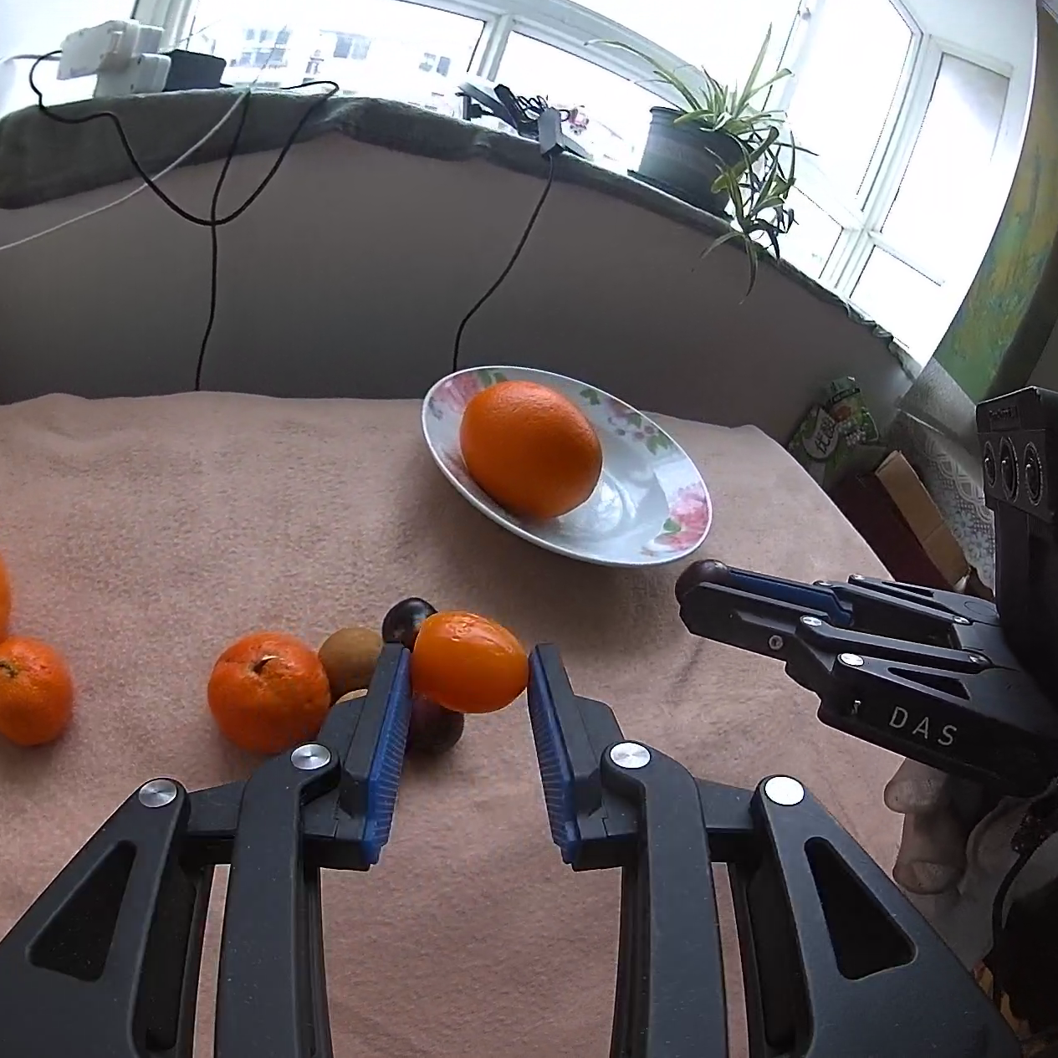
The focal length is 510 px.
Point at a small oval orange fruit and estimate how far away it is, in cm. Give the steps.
Pixel: (468, 663)
Endpoints: (458, 711), (482, 618)
Apparent size = sqrt((482 - 458)^2 + (711 - 618)^2) = 96 px
Real size ≈ 2.3 cm
Distance from the camera = focal length * real size / apparent size = 510 * 2.3 / 96 = 12.2 cm
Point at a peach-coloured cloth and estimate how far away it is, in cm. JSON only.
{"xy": [156, 531], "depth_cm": 20.1}
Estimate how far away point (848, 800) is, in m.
0.184
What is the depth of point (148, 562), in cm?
18.9
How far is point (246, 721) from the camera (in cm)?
13.8
